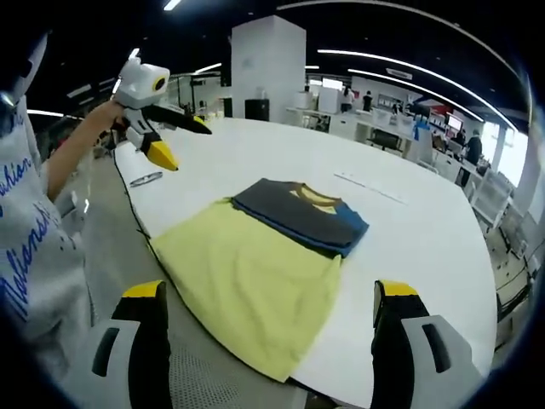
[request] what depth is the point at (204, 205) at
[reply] 45.2 cm
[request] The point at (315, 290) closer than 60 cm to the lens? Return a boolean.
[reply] true
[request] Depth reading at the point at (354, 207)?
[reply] 45.4 cm
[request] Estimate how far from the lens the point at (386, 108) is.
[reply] 476.0 cm
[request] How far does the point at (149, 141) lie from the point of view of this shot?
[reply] 17.7 cm
